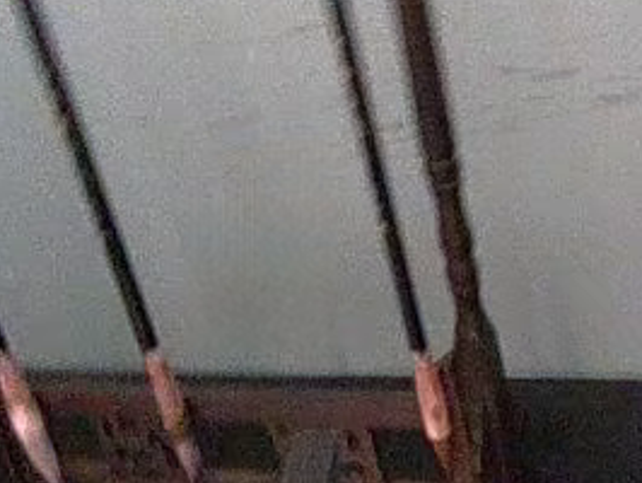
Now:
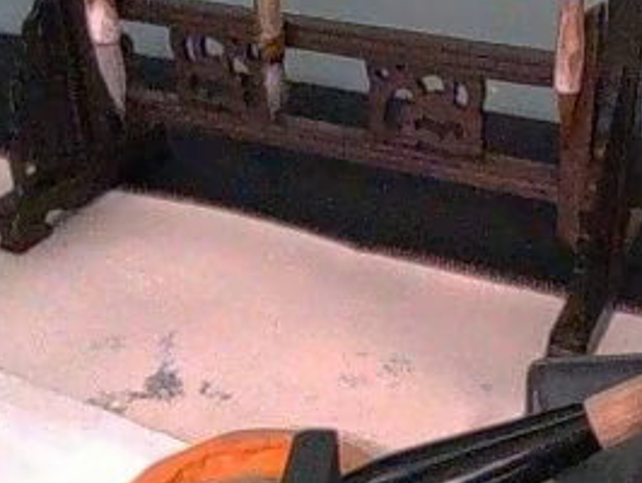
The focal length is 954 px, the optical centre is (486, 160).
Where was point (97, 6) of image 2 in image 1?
[19, 411]
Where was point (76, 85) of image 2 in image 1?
[13, 472]
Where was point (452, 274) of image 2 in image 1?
out of view
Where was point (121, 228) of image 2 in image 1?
out of view
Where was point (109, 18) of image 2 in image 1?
[30, 417]
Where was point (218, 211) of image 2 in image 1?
out of view
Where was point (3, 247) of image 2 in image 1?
out of view
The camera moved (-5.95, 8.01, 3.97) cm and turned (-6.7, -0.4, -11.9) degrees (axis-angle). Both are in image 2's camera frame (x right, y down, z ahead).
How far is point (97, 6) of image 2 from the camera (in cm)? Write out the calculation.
In image 1: (19, 411)
Lens distortion: small
Corrected for the turn = (19, 411) rotated by (6.7, 0.4, 11.9) degrees = (6, 197)
Shift in y = 197 - 6 = 191 px
Pixels from centre = 197 - 160 = 37 px
Depth = (focal length × move down - pixels from centre × move ahead) / shift = (954 × 8.01 - 37 × 3.97) / 191 = (7641.54 - 146.89) / 191 = 7494.65 / 191 = 39.2 cm
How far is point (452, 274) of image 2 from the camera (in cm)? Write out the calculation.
In image 1: out of view, so can't triangulate
Depth by eye ≈ 40.2 cm
